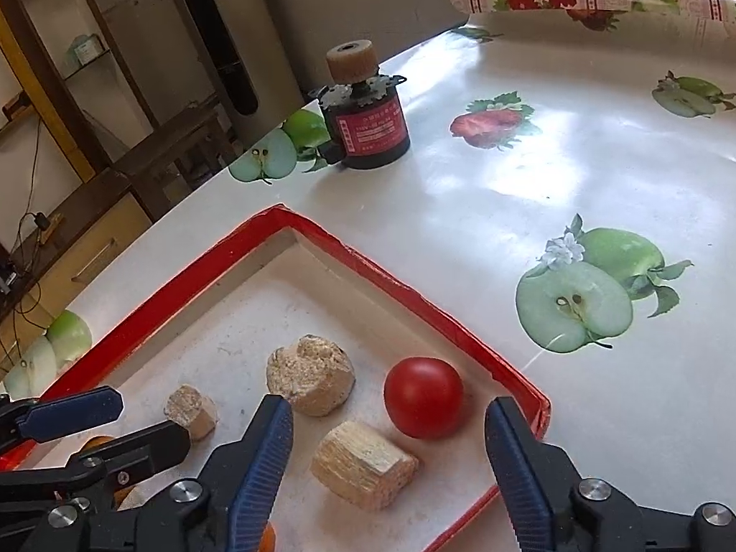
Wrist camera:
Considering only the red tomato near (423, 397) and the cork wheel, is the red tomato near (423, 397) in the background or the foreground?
the foreground
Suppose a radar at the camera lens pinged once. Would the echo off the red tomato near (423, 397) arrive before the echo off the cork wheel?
yes
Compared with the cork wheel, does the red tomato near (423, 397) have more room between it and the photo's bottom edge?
no
